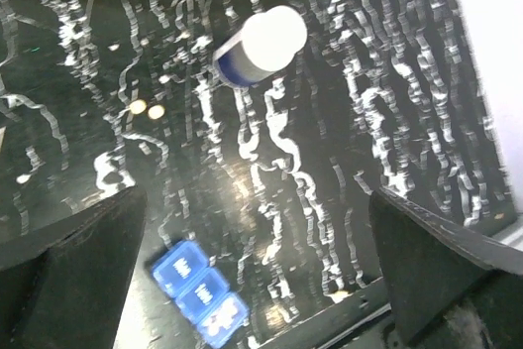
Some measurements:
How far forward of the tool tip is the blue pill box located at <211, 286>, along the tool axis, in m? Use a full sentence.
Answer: Projected onto the approach axis, the distance from the fingertips to the blue pill box located at <211, 286> comes to 0.034 metres.
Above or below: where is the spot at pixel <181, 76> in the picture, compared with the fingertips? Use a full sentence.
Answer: The spot at pixel <181, 76> appears above the fingertips in the picture.
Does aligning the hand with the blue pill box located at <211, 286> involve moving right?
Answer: Nope
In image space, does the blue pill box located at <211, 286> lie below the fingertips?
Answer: Yep.
